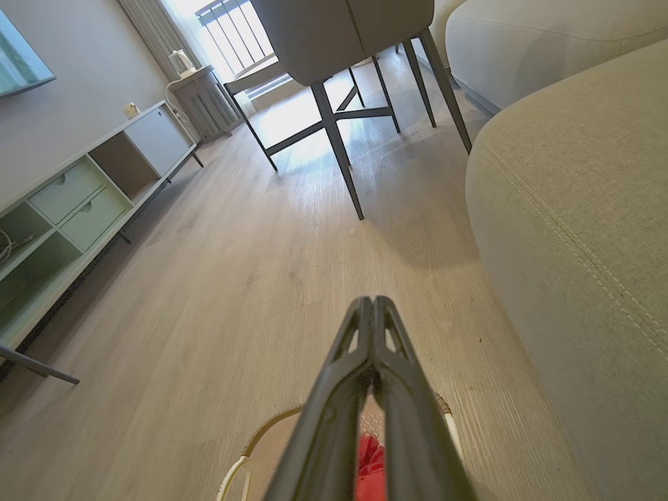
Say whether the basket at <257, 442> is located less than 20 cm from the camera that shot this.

no

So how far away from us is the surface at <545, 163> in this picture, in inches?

12.7 in

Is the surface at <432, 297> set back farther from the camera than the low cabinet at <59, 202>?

no

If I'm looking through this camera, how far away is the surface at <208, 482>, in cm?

64.8 cm

